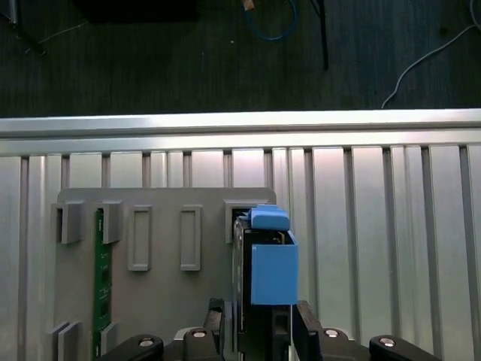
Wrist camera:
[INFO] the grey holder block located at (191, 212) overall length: 6 centimetres
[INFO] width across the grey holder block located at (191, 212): 2 centimetres
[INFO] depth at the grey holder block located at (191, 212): 27 centimetres
